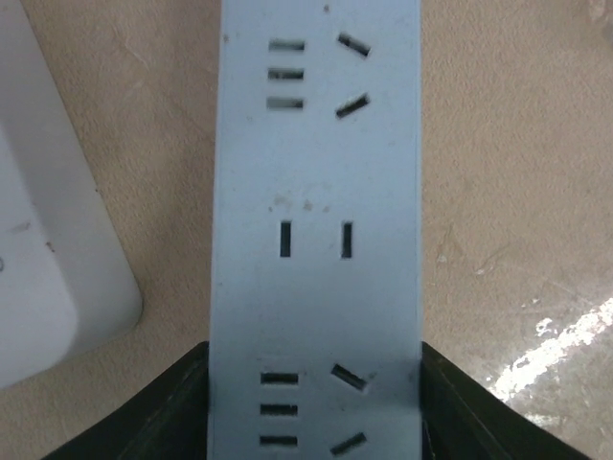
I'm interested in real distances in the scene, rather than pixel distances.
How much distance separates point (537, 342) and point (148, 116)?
0.428 ft

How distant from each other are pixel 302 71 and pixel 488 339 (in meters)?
0.09

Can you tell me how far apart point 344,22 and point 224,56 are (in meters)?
0.03

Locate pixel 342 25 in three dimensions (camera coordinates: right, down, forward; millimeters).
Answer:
(8, -46, 82)

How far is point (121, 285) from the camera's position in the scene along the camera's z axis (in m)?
0.10

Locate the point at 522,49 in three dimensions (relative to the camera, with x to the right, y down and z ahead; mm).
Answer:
(65, -55, 111)

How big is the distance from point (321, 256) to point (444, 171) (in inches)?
2.13

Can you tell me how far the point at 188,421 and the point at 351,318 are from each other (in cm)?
3.6

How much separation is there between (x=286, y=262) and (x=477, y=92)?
3.14 inches

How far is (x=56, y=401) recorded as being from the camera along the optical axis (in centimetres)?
10.4

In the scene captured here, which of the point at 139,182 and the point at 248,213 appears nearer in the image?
the point at 248,213

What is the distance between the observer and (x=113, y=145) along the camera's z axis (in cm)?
10.7

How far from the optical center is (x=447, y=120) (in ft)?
0.36

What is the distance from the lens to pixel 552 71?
111mm

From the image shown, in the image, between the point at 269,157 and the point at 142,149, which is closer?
the point at 269,157

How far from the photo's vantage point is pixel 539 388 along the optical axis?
0.11m

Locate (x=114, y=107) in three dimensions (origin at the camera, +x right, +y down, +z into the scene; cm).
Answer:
(-5.6, -3.6, 10.8)

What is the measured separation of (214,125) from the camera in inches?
4.25

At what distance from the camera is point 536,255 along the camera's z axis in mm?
109

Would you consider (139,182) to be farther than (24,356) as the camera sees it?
Yes

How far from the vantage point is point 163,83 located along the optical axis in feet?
0.35
